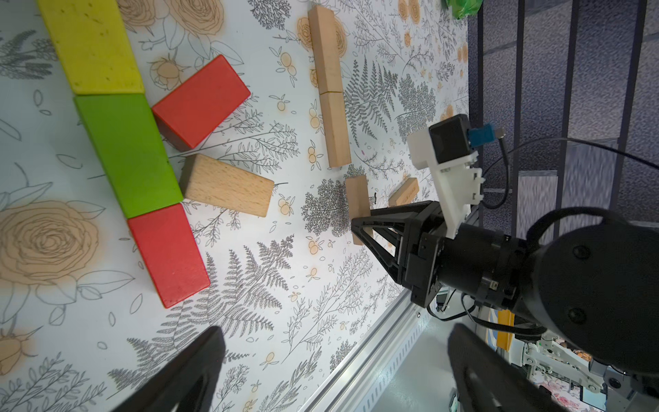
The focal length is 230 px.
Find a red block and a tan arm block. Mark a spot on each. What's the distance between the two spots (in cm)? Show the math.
Red block: pixel (163, 236), depth ≈ 14.0 cm
Tan arm block: pixel (214, 182), depth ≈ 15.8 cm
Difference across the image ≈ 3.9 cm
Depth difference = 15.8 - 14.0 = 1.8 cm
Distance = sqrt(difference across the image^2 + depth difference^2) = sqrt(3.9^2 + 1.8^2) = 4.3 cm
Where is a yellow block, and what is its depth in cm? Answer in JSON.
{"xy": [83, 23], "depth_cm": 11.2}
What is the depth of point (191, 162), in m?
0.154
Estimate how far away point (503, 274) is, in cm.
18.3
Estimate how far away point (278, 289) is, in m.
0.234
